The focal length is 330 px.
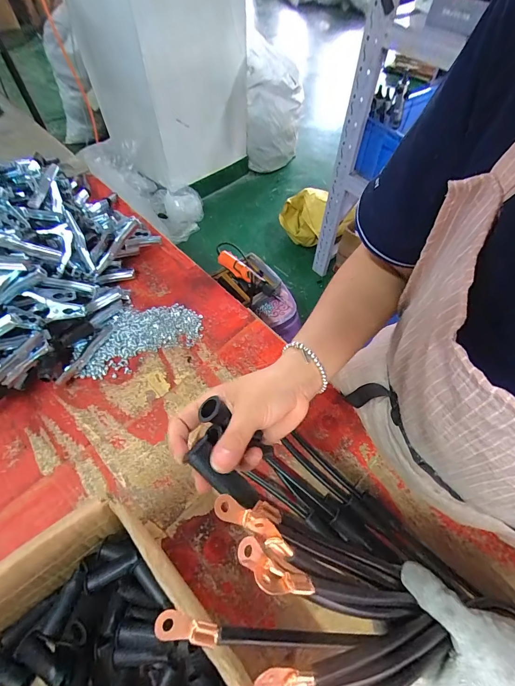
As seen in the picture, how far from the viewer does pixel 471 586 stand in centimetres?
43.3

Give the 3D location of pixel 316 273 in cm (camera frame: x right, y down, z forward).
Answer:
(34.7, -40.7, 192.1)

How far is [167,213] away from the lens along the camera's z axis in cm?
199.8

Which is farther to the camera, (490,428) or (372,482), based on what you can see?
(372,482)

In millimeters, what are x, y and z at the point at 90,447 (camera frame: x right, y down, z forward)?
(-266, 167, 524)

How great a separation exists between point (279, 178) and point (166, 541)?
2582 millimetres

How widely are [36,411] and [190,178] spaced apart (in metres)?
2.309

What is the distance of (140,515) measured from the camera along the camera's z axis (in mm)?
472

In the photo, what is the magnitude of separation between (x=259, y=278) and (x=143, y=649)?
0.913m

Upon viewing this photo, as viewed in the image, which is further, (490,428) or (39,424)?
(39,424)

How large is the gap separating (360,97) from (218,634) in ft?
4.692

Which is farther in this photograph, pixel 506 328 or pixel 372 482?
pixel 372 482

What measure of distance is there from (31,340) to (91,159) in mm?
1602

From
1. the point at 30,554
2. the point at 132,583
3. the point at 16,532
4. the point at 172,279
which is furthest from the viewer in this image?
the point at 172,279

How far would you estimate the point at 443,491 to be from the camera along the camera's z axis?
36.5cm

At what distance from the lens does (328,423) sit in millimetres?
550

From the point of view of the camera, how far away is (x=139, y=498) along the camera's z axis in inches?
19.15

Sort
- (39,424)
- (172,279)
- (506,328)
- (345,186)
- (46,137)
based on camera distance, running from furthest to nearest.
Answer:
(345,186) > (46,137) > (172,279) > (39,424) > (506,328)

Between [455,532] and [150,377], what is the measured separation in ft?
1.762

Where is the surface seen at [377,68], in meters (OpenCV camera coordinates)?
(0.385, -0.882, 1.055)

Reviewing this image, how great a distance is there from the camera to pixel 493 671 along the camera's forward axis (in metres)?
0.231

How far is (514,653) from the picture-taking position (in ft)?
0.775

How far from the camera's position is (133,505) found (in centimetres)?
48.0
